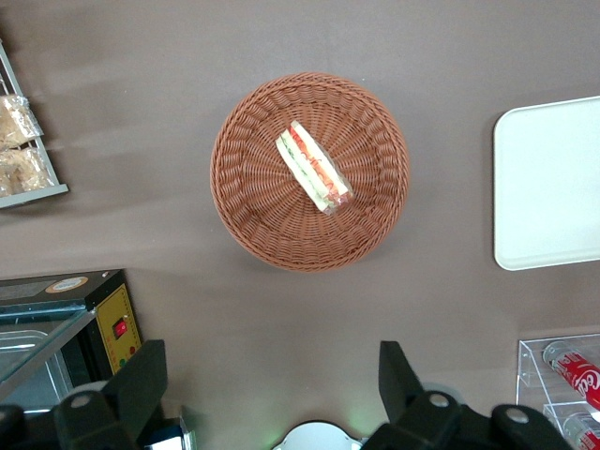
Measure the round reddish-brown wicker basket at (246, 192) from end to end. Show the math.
Physical size: about 29.1 cm
Opposite edges: (210, 172), (409, 172)
Apparent size = 409 - 210 = 199 px
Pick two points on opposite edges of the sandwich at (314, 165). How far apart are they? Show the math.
Physical size: about 5.4 cm
Opposite edges: (296, 179), (328, 155)
Apparent size = sqrt((328 - 296)^2 + (179 - 155)^2) = 40 px
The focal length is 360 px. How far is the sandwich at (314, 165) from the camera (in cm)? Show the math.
Distance from the camera = focal length * physical size / apparent size = 360 * 5.4 / 40 = 48.6 cm
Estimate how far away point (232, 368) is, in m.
0.694
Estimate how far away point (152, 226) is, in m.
0.622
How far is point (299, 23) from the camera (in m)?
0.532
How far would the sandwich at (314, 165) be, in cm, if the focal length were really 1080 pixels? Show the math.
Distance from the camera = focal length * physical size / apparent size = 1080 * 5.4 / 40 = 145.8 cm
